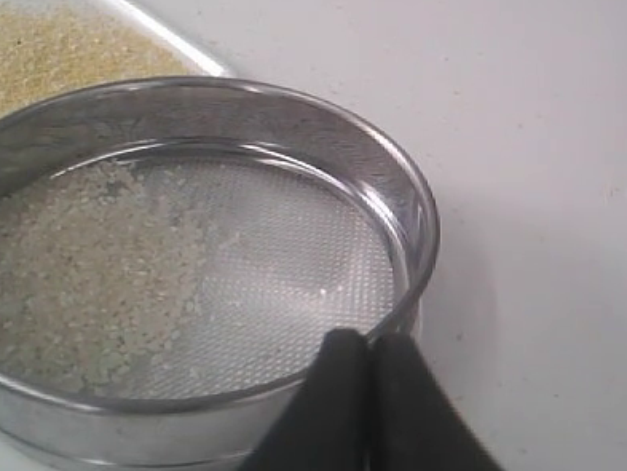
- Tell me how far into the scene the surface at column 461, row 348 sits, measured from the camera.
- 343 millimeters
- the camera and the surface at column 168, row 415 more than 100 millimeters apart?
- Yes
- Please report the distance between the lens and the surface at column 115, row 128.
- 415 millimeters
